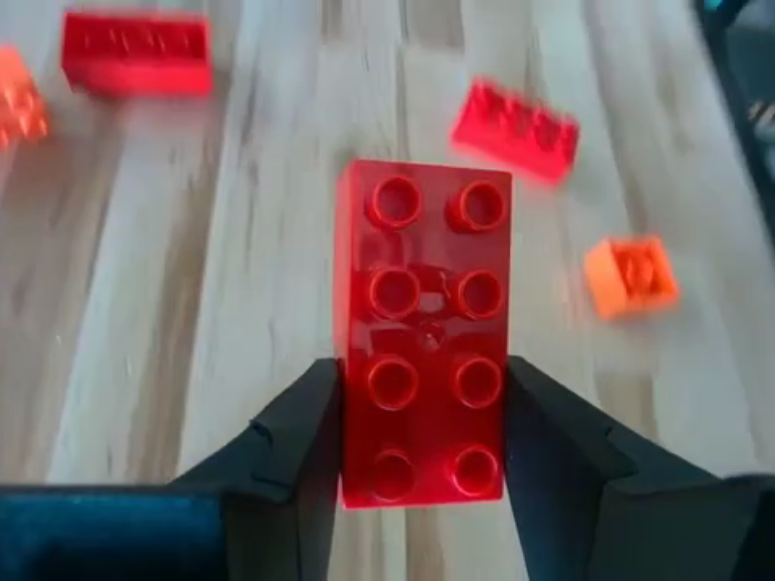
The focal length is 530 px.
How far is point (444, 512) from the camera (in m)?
0.201
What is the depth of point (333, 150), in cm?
25.1
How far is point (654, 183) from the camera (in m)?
0.287
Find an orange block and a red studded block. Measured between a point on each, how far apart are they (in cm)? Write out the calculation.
Orange block: pixel (628, 268), depth ≈ 24.3 cm
Red studded block: pixel (133, 54), depth ≈ 23.4 cm
Difference across the image ≈ 24.7 cm
Depth difference = 24.3 - 23.4 = 0.9 cm
Distance = √(difference across the image² + depth difference²) = √(24.7² + 0.9²) = 24.7 cm
